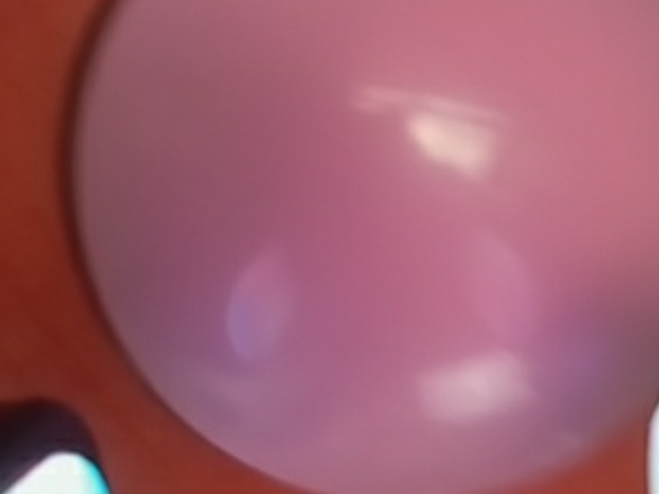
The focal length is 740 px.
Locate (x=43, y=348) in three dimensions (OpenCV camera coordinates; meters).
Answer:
(-0.041, 0.015, 0.109)

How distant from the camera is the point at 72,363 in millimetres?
110

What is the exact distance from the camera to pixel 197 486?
0.114 m

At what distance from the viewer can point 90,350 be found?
0.110 m

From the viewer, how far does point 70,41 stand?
0.102 metres

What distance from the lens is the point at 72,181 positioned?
0.344ft

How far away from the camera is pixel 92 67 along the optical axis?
101mm

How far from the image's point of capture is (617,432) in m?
0.114

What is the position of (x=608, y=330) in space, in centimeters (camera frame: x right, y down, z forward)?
(4.2, 1.3, 10.8)

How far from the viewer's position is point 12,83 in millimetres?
103
